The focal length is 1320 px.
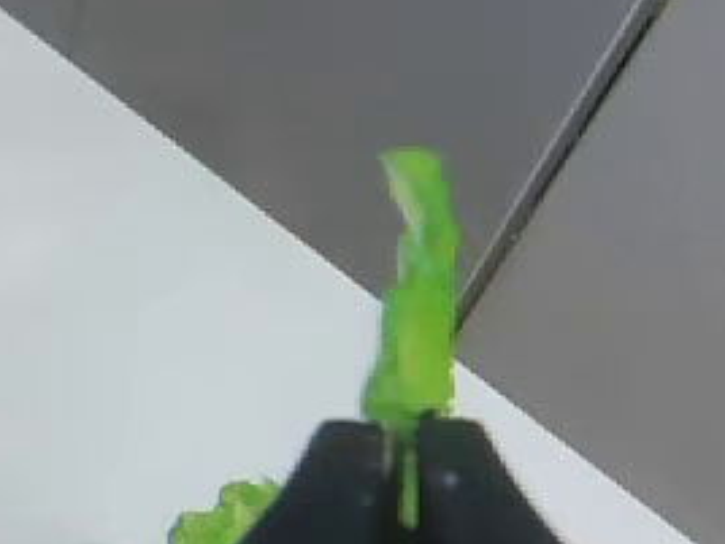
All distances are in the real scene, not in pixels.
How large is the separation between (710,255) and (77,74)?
40.0cm

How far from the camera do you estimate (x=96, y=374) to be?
426 millimetres

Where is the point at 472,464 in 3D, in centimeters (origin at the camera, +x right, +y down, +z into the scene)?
(0.9, 1.6, 10.9)

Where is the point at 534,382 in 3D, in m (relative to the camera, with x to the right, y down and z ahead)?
(0.115, 0.074, 0.883)

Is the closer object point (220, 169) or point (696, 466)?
point (696, 466)

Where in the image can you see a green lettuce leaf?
(412, 277)

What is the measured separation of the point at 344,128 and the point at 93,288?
1.477 ft

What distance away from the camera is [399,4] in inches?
31.65

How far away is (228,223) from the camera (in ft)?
1.59

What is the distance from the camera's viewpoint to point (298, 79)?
88.7cm

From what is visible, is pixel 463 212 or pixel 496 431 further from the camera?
pixel 463 212

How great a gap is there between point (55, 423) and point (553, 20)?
43.1cm

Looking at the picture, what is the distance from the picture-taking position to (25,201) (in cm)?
46.1

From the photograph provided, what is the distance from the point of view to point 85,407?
417mm

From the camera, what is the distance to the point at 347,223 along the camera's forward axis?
91.4 centimetres

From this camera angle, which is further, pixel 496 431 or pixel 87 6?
pixel 87 6

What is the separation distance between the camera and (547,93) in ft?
2.50

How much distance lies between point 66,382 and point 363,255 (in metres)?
0.51
